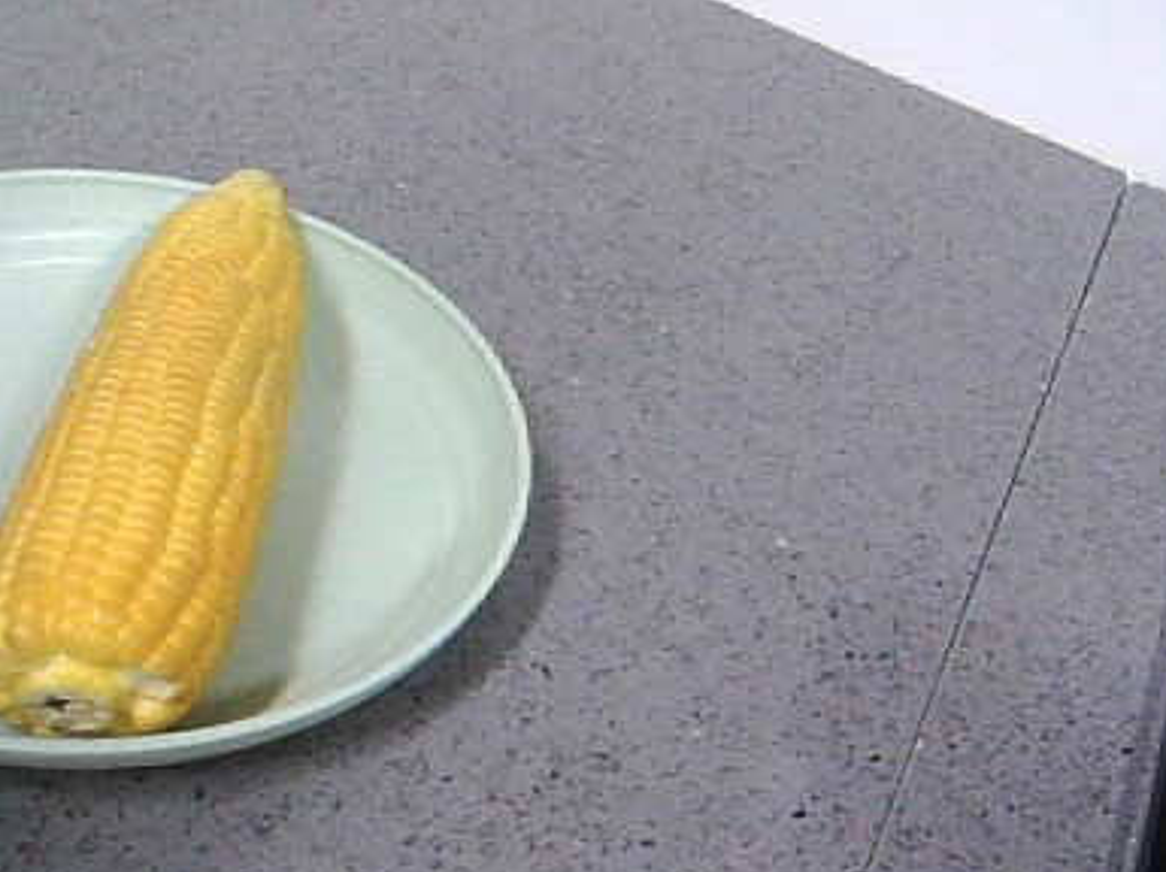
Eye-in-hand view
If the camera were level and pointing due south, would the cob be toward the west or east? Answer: East
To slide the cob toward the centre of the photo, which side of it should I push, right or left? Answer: Left
